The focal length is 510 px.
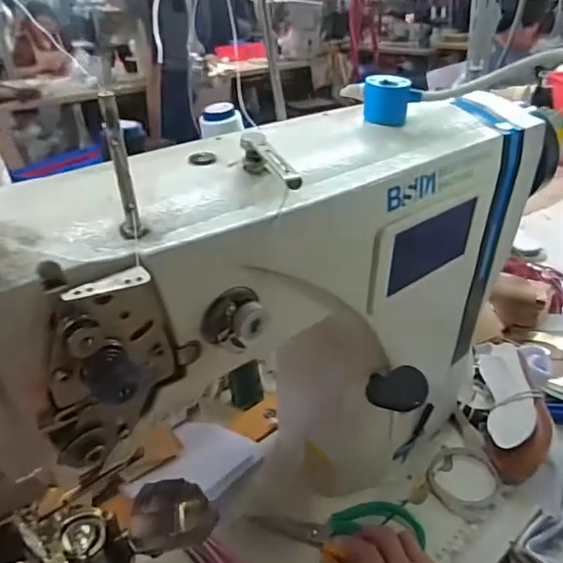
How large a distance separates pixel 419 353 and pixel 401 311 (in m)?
0.063

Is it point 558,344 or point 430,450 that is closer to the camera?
point 430,450

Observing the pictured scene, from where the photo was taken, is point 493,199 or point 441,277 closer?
point 493,199

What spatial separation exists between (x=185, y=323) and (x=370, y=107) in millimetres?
232

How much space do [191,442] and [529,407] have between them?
1.403 feet

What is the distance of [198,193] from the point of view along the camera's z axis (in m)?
0.316

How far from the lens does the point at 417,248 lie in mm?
405

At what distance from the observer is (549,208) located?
1.232 meters

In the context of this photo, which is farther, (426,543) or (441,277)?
(441,277)

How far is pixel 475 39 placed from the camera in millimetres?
1008

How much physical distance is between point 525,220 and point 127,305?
44.46 inches

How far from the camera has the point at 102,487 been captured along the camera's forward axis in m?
0.608

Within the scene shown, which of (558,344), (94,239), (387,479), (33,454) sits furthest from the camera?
(558,344)

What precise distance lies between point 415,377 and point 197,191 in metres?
0.275

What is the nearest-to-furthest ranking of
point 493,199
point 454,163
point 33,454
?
point 33,454 → point 454,163 → point 493,199

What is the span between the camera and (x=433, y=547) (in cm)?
53.6

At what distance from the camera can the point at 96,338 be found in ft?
0.840

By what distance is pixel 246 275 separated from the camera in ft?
1.069

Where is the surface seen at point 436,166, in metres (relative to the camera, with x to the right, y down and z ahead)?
(0.121, -0.089, 0.382)

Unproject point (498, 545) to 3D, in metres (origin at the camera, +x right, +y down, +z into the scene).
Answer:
(0.248, 0.299, 0.558)

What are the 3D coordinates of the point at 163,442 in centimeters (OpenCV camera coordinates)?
(-13.7, 19.1, 63.3)

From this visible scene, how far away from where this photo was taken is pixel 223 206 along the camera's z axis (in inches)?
12.08

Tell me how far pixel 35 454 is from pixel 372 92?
0.339 metres
